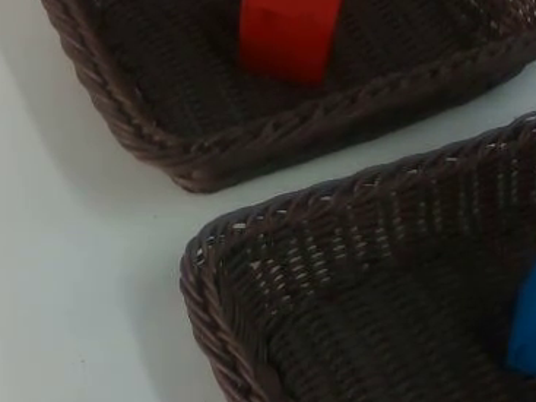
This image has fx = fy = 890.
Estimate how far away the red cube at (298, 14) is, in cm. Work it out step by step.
Real size: about 4.9 cm
Edge pixels: (242, 1), (335, 23)
Size in pixels = sqrt((335 - 242)^2 + (23 - 1)^2) = 96 px
Distance = focal length * real size / size in pixels = 890 * 4.9 / 96 = 45.4 cm
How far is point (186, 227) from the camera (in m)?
0.478
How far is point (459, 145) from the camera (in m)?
0.445
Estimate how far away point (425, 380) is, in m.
0.436
